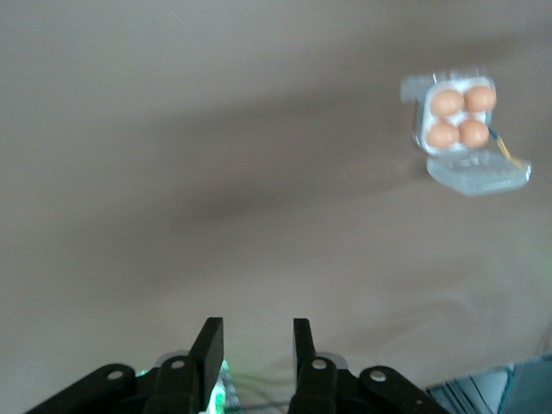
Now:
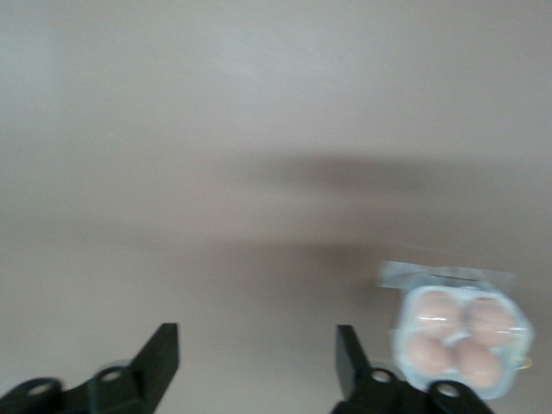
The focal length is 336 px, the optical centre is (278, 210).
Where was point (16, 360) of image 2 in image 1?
[119, 255]
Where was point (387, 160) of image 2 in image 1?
out of view
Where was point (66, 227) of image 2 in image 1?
[145, 113]
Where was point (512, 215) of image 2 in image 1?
[484, 16]
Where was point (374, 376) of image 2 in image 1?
on the gripper
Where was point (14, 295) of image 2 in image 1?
[106, 194]
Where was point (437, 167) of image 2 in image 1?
out of view
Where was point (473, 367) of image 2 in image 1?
[474, 133]
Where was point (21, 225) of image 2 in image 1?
[102, 123]
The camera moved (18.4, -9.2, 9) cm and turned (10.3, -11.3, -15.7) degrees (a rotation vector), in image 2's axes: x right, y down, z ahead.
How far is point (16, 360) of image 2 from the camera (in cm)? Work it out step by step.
Same point in image 1: (119, 255)
Lens distortion: small
Without the rotation = (119, 255) rotated by (-10.3, 11.3, 15.7) degrees = (176, 278)
Disparity in x = 176 − 16 = 160 px
Pixels from centre = 176 − 278 = -102 px
Depth = (focal length × move right − pixels from centre × move ahead) / disparity = (336 × 18.4 − (-102) × 9) / 160 = (6182.4 − (-918)) / 160 = 7100.4 / 160 = 44.4 cm
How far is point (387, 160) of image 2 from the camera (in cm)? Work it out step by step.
Same point in image 1: out of view, so can't triangulate
Depth ≈ 31.5 cm
